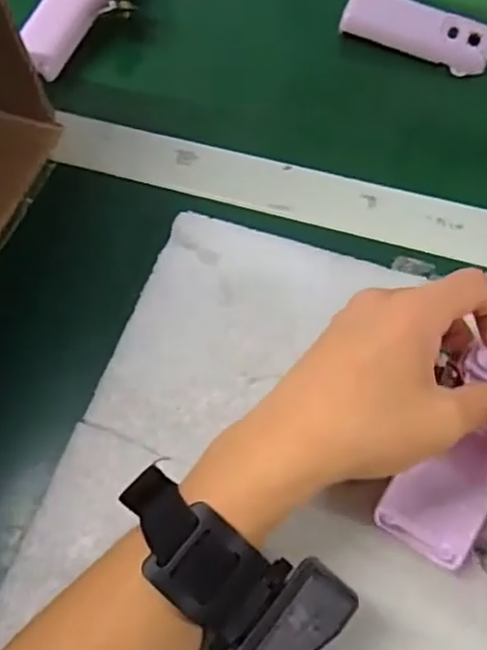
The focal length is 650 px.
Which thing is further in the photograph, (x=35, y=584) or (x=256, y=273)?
(x=256, y=273)

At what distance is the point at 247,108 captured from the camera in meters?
0.635

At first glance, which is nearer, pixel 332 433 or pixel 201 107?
pixel 332 433

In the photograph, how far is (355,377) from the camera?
0.271 m

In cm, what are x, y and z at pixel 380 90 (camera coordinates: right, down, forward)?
(12.9, -22.1, 61.4)

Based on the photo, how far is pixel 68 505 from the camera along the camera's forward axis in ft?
1.044

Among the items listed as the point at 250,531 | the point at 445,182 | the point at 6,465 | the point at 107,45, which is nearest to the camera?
the point at 250,531

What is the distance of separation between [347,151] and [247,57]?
0.445 ft

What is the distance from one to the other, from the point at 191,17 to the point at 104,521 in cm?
45.6

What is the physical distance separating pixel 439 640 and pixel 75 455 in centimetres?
18.9

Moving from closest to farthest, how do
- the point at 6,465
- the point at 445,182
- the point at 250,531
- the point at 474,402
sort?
the point at 250,531 → the point at 474,402 → the point at 6,465 → the point at 445,182

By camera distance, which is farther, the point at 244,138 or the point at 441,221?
the point at 244,138

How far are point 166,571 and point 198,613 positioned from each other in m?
0.020

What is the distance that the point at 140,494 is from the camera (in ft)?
0.908

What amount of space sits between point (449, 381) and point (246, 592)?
13.6 cm

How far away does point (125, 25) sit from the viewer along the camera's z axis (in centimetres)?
49.7

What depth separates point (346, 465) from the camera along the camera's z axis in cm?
26.1

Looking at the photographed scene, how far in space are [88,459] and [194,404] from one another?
0.061 metres

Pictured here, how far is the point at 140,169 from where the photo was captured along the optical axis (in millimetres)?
429

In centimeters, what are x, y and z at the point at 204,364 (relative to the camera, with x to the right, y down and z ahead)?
(-2.1, 2.1, 35.2)

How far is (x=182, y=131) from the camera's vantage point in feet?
2.085

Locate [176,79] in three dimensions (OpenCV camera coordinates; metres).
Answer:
(-0.063, -0.231, 0.610)

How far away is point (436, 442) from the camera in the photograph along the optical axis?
0.266 m
